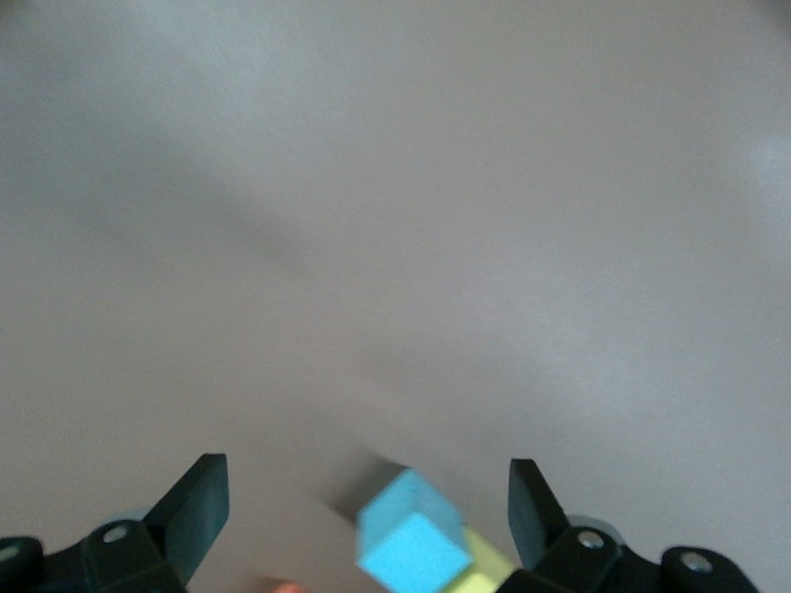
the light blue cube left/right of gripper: right
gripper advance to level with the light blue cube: 0.17 m
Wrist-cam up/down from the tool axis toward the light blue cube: down
